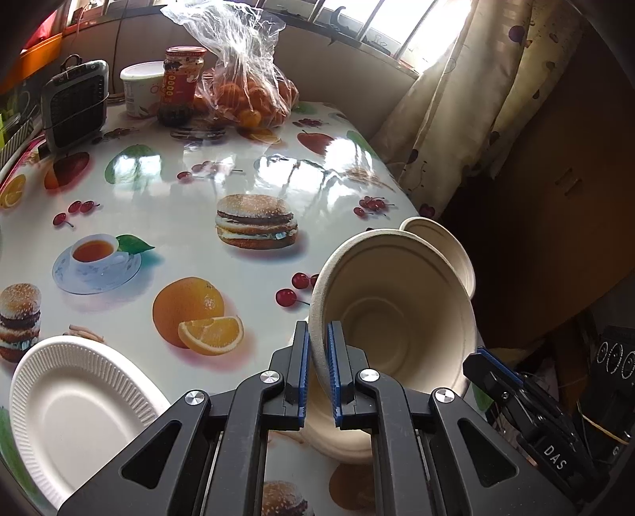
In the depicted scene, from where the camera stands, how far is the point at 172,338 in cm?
16.6

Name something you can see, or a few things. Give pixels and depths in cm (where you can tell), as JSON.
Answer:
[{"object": "white plate", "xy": [76, 413]}, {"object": "table", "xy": [167, 206], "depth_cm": 22.5}, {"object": "tilted beige bowl", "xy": [397, 318], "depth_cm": 18.2}, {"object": "orange bag", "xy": [246, 91], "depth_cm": 31.6}]

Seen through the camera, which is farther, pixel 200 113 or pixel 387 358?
pixel 200 113

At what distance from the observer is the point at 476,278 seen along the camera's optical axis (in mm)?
844

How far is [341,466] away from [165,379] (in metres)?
0.162

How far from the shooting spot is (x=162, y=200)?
227 mm

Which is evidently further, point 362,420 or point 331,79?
point 331,79

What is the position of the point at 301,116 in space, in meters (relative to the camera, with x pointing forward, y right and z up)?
(0.467, -0.033, 0.330)

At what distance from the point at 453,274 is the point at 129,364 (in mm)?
245

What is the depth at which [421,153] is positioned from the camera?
0.502m

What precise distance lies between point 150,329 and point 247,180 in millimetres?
215

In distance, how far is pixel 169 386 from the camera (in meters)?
0.145

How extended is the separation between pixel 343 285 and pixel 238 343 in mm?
102

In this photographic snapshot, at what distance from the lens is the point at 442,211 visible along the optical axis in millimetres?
564

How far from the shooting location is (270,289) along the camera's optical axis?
227 millimetres

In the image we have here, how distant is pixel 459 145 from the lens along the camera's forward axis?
1.483 ft

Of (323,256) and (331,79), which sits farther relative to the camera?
(331,79)

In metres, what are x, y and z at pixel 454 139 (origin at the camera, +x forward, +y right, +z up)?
(0.450, 0.327, 0.300)
